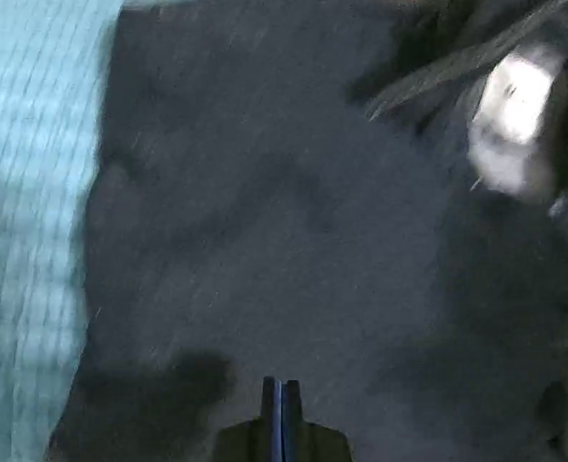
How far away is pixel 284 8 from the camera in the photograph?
0.659 ft

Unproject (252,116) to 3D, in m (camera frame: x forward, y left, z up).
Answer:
(0.182, 0.013, 0.049)

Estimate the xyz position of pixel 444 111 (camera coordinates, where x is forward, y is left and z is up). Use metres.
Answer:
(0.210, -0.082, 0.063)

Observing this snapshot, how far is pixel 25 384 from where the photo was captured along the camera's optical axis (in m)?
0.139

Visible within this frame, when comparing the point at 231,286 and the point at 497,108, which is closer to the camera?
the point at 231,286

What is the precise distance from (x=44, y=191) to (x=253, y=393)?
0.116m

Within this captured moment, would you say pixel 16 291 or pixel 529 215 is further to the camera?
pixel 529 215

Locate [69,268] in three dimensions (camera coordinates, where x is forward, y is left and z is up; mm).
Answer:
(154, 83, -13)

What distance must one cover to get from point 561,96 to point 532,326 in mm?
167

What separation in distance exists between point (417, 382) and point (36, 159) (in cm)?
18.8

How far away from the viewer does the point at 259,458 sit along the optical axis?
3.16 inches

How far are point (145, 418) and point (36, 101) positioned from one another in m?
0.144

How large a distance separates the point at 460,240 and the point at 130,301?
15.2cm

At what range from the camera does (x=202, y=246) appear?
16.2 cm

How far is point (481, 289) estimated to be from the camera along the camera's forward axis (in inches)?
7.78

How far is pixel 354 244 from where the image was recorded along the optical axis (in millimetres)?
181

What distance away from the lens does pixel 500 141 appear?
10.04 inches

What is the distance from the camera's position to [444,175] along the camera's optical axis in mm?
209

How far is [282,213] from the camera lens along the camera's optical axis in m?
0.175

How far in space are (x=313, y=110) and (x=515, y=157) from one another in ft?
0.504

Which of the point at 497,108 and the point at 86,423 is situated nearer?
the point at 86,423
